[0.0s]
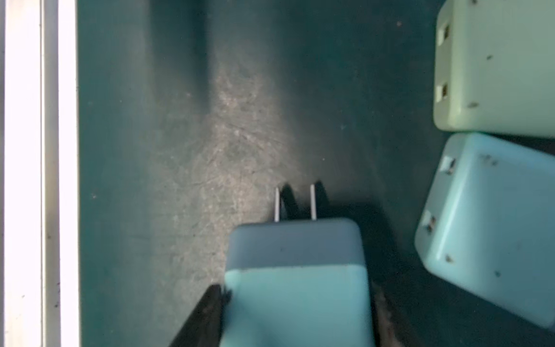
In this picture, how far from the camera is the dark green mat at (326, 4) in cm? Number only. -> 11.6
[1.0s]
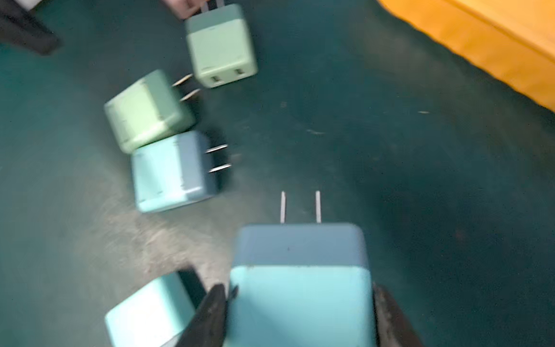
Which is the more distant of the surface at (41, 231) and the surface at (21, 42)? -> surface at (41, 231)
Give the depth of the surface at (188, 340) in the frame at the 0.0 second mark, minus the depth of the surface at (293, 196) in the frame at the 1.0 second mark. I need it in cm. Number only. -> -14.1
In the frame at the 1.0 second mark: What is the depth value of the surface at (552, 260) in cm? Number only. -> 20.1
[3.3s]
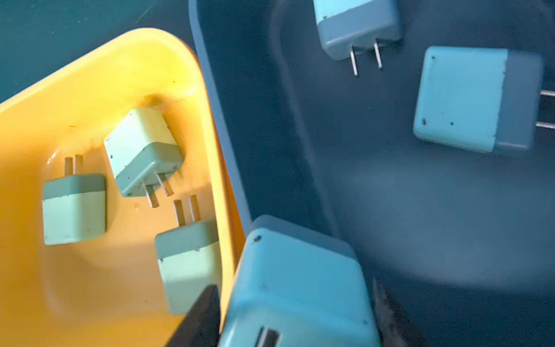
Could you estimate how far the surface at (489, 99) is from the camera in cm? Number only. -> 12.9
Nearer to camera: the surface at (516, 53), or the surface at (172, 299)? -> surface at (516, 53)
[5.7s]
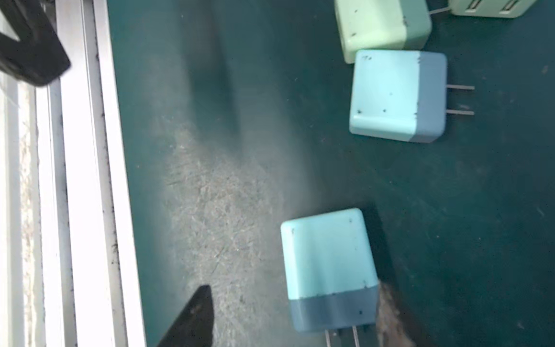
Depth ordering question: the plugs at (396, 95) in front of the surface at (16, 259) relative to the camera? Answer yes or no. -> yes
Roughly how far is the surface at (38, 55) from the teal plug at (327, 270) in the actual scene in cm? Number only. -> 14.0
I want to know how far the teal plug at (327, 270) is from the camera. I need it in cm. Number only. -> 15.5
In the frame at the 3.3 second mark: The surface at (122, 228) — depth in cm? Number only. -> 25.7
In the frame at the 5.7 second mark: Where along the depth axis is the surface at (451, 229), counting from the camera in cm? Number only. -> 17.0
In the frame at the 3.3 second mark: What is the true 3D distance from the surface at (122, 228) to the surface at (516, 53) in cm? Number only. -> 26.7
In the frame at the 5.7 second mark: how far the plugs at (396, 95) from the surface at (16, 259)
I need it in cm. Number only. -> 23.8
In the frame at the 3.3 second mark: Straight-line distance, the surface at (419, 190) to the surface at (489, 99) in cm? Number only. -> 5.3
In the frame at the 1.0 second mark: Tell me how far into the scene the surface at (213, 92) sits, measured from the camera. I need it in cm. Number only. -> 24.3
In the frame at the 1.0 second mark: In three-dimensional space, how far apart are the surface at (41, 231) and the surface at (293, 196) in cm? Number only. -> 18.4
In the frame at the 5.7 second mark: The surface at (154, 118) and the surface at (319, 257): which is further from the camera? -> surface at (154, 118)
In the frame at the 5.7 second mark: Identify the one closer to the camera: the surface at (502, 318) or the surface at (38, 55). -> surface at (38, 55)
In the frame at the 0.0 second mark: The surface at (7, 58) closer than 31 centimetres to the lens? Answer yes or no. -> yes
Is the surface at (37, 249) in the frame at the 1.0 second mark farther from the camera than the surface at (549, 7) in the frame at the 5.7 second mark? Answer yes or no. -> yes
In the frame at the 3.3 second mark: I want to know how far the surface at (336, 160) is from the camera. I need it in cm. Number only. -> 18.2
